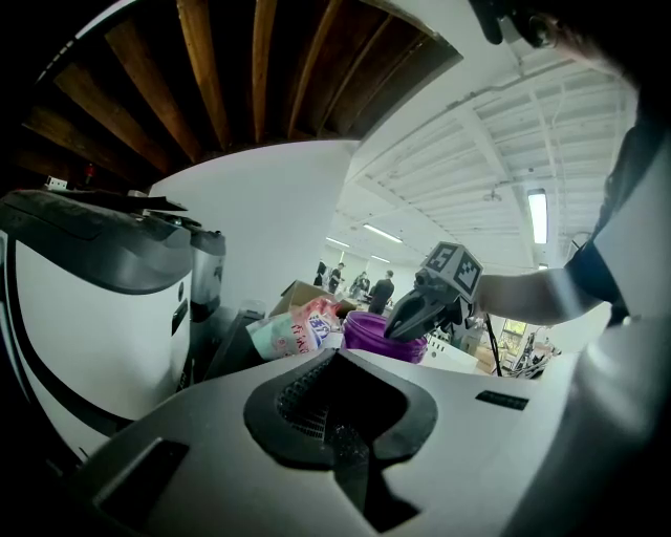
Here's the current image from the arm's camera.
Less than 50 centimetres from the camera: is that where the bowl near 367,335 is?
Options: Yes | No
Yes
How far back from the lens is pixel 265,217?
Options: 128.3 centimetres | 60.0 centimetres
128.3 centimetres
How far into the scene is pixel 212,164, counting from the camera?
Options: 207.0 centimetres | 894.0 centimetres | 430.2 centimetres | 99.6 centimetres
99.6 centimetres
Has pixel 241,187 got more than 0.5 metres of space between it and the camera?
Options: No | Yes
Yes
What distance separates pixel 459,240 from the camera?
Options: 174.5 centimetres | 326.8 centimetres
326.8 centimetres
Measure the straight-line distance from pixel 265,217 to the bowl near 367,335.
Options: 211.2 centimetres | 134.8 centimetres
134.8 centimetres
